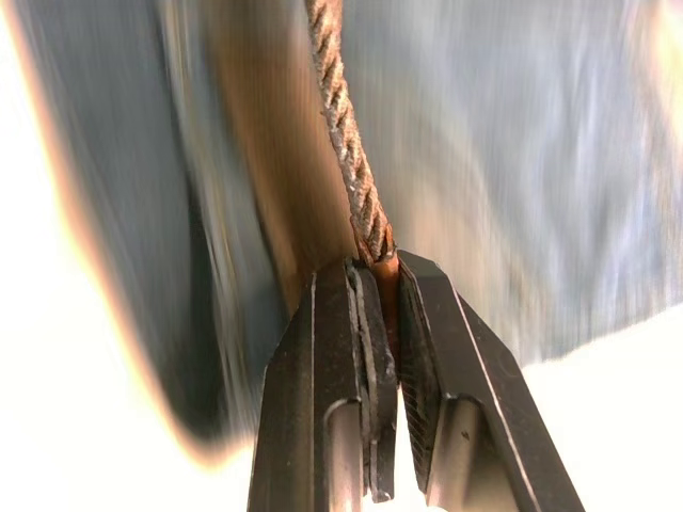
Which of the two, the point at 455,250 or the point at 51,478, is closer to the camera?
the point at 51,478

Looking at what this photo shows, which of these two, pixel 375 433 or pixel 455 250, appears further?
pixel 455 250

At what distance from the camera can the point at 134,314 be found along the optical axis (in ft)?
0.32

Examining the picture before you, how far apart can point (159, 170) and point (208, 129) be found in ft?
0.05

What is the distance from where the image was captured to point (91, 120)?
3.92 inches

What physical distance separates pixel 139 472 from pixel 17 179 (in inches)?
2.83

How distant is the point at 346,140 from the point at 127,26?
0.208 ft

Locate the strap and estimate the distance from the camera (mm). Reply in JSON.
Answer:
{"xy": [339, 128], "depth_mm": 86}

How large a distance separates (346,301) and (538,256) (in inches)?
4.25

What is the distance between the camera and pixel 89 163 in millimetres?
100

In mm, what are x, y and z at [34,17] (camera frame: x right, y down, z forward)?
(-73, -56, 100)

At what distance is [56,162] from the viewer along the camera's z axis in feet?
0.32

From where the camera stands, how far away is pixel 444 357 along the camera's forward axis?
6.2 cm

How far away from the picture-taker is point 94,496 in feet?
0.30

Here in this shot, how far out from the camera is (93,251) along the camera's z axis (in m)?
0.10

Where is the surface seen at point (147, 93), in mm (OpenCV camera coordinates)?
(-47, -39, 102)

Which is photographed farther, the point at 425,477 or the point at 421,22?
the point at 421,22

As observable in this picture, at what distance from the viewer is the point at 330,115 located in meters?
0.09
